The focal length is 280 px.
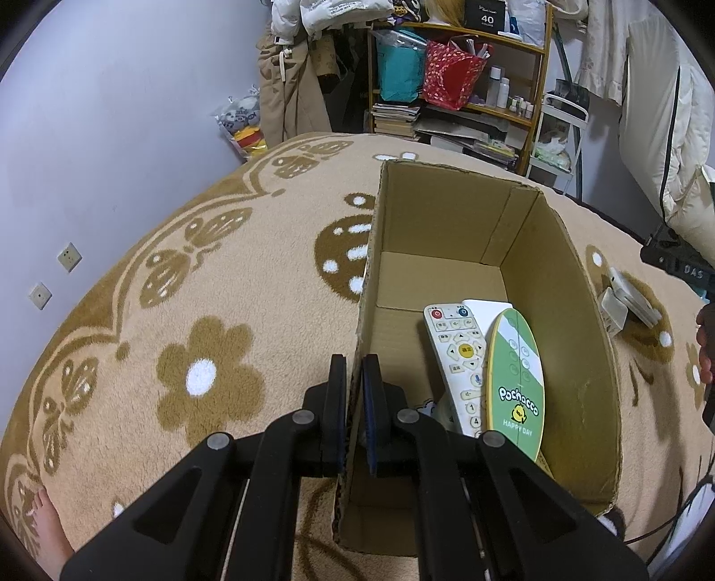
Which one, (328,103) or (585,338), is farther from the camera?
(328,103)

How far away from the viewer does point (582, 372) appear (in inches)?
4.90

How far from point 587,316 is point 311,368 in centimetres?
20.6

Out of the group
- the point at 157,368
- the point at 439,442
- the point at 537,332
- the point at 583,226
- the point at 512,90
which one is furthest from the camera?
the point at 512,90

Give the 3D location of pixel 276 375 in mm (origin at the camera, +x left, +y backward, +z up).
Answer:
(61, -208, -66)

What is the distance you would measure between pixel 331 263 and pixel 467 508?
254mm

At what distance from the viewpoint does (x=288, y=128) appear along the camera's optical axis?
1021 millimetres

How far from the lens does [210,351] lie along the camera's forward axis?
22.3cm

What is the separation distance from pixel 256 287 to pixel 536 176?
1.20 metres

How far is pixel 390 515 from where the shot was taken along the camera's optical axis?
138 millimetres

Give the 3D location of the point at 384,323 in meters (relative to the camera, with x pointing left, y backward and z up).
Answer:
(-0.026, -0.235, -0.027)

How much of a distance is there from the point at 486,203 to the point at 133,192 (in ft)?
3.88

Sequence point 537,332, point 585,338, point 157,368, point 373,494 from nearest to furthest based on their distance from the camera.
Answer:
point 585,338
point 373,494
point 537,332
point 157,368

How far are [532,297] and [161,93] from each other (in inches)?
50.65

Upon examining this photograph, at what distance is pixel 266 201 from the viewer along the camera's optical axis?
0.37 metres

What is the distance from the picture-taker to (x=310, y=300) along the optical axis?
252 millimetres

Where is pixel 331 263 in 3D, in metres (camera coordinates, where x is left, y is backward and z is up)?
(0.023, -0.280, 0.029)

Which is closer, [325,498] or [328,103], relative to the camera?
[325,498]

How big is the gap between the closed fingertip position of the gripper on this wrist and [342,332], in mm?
100

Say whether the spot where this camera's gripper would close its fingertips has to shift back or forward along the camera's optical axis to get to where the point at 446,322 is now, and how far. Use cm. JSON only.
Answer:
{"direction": "forward", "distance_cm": 6.2}

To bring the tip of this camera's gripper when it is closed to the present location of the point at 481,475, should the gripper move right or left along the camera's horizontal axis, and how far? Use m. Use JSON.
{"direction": "right", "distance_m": 0.035}

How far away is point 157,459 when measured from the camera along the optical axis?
15.5cm

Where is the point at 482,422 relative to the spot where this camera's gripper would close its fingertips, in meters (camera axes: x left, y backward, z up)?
(-0.076, -0.006, -0.042)

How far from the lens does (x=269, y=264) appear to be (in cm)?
28.6

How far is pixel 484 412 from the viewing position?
0.14m

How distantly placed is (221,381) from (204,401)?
0.94 inches
